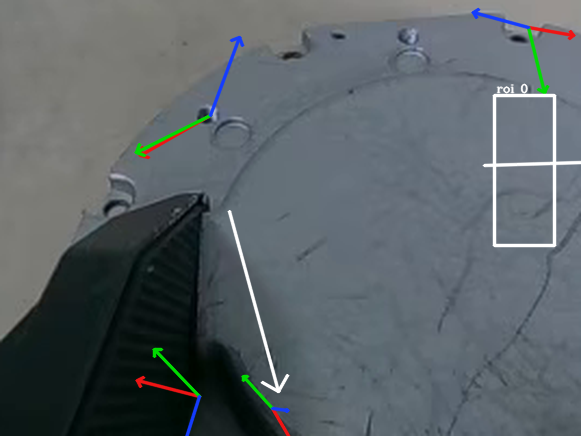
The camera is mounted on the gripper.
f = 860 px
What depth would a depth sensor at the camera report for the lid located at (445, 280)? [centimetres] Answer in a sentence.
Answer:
The estimated depth of the lid located at (445, 280) from the camera is 9.2cm.
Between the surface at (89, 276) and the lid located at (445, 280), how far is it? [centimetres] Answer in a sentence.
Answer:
Taking depth into account, the lid located at (445, 280) and the surface at (89, 276) are 3.7cm apart.
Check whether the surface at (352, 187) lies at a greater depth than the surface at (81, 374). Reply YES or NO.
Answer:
YES.
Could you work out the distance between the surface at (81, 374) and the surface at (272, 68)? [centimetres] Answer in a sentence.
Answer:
The surface at (272, 68) lies at a distance from the surface at (81, 374) of about 5.9cm.
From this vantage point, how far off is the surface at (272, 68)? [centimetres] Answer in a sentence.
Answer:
The surface at (272, 68) has a depth from the camera of 11.5cm.
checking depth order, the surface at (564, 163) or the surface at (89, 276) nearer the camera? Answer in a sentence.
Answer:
Between the surface at (564, 163) and the surface at (89, 276), the lens is nearest to the surface at (89, 276).
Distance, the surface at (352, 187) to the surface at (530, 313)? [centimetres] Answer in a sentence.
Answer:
A straight line from the surface at (352, 187) to the surface at (530, 313) would be 2.5cm long.
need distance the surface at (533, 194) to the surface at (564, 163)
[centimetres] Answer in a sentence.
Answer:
The Euclidean distance from the surface at (533, 194) to the surface at (564, 163) measures 0.6cm.
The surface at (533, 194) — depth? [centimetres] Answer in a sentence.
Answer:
Along the camera's viewing axis, the surface at (533, 194) is 9.7cm out.
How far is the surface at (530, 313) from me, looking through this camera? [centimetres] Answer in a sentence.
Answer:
Along the camera's viewing axis, the surface at (530, 313) is 8.9cm out.
